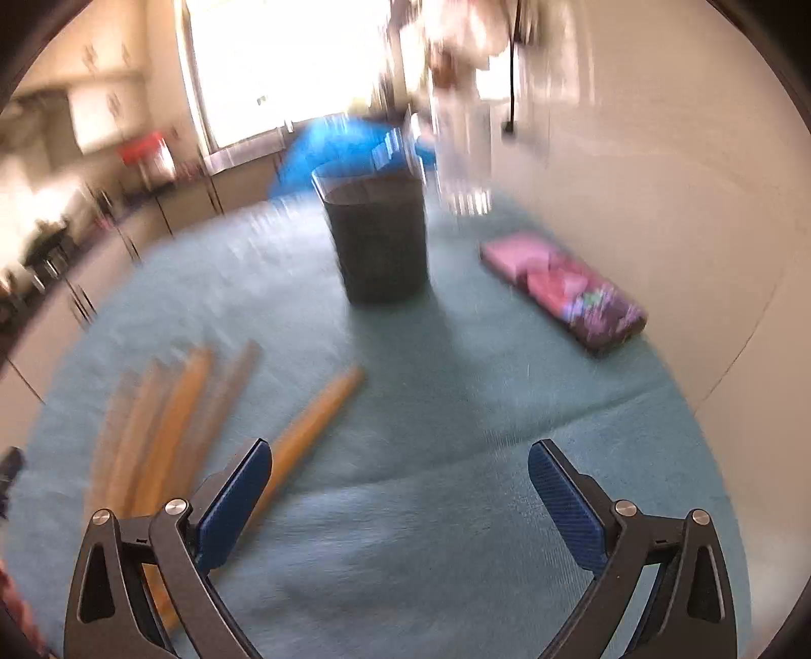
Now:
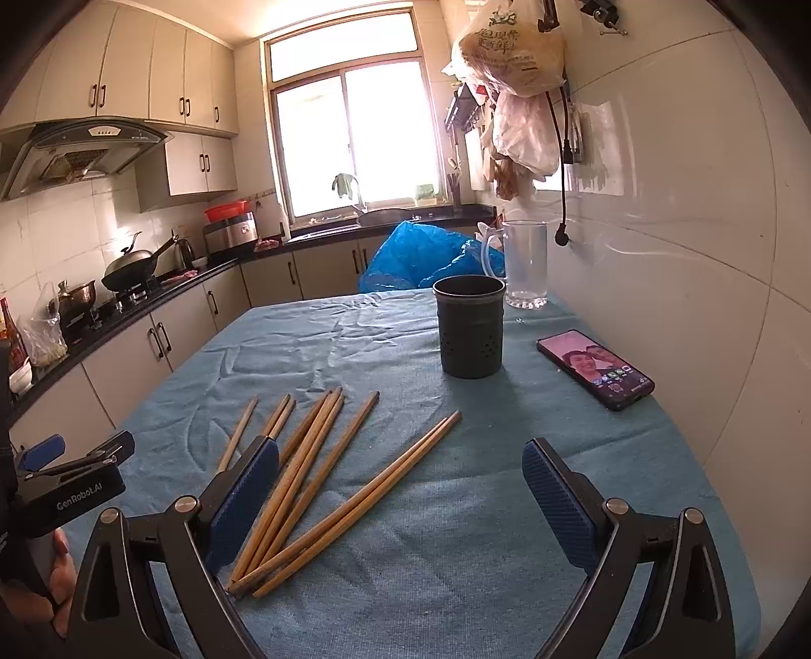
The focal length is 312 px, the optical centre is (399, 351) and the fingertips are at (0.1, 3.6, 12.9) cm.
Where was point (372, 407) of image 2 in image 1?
[249, 368]
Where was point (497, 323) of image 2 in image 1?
[416, 231]
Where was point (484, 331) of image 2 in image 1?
[397, 244]
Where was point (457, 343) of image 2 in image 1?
[356, 263]
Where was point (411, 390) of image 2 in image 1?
[302, 335]
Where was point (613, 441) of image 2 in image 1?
[597, 410]
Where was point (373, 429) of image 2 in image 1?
[244, 406]
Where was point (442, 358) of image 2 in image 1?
[344, 283]
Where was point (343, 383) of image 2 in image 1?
[222, 336]
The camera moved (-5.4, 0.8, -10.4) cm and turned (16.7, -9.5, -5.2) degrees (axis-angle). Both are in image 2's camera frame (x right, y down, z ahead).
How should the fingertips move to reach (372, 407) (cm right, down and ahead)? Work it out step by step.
Same point in image 1: (249, 368)
Lens distortion: too large to triangulate
Depth by eye ≈ 32.7 cm
Right of the camera = (x - centre x) × depth / focal length = (372 - 399) × 32.7 / 312 = -2.8 cm
Down from the camera = (y - centre y) × depth / focal length = (407 - 351) × 32.7 / 312 = 5.9 cm
Offset = (right, down, depth) - fingertips = (-2.8, 5.9, 32.7) - (0.1, 3.6, 12.9) = (-2.9, 2.3, 19.8) cm
Between the fingers? no
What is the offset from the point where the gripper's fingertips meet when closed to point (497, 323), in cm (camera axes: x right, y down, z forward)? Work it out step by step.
Same point in image 1: (416, 231)
Lens distortion: too large to triangulate
Depth by eye ≈ 32.7 cm
Right of the camera ≈ 10.6 cm
Down from the camera ≈ -3.0 cm
Offset = (right, down, depth) - fingertips = (10.6, -3.0, 32.7) - (0.1, 3.6, 12.9) = (10.5, -6.6, 19.8) cm
Between the fingers? no
